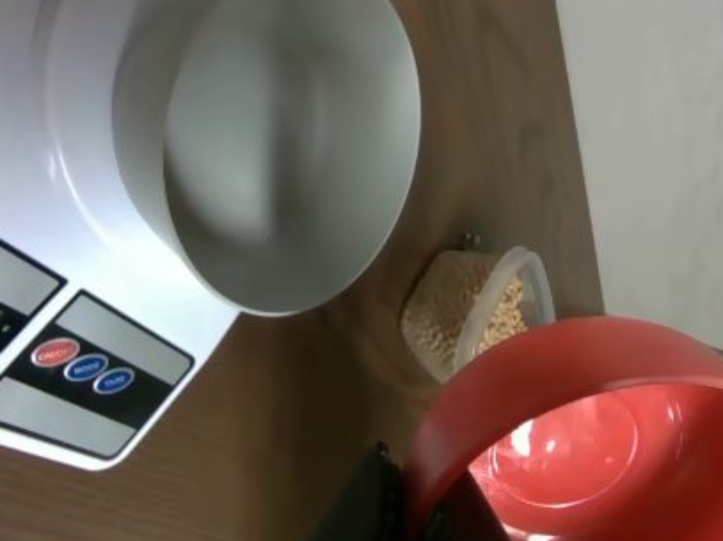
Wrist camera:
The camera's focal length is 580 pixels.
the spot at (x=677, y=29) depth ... 441 millimetres
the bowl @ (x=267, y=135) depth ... 238 millimetres
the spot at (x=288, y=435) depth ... 378 millimetres
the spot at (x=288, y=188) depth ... 251 millimetres
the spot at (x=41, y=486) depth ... 254 millimetres
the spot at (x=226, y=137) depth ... 224 millimetres
